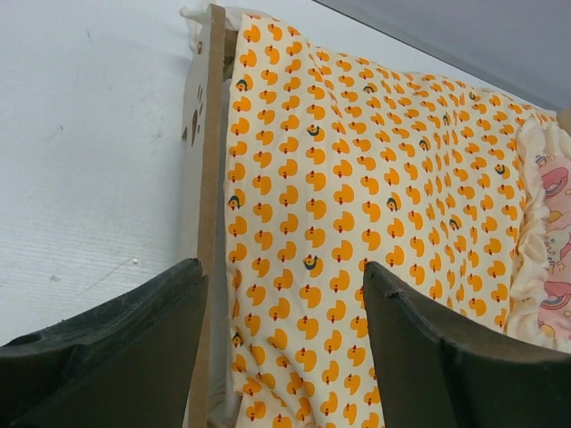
Operator: The cream ruffle at [542, 140], left of the hand or right of it? Reply in plain English.
Robot: right
Operator: Would the hand remain short of the cream ruffle at [542, 140] following a 100 millimeters forward move along its axis?
Robot: Yes.
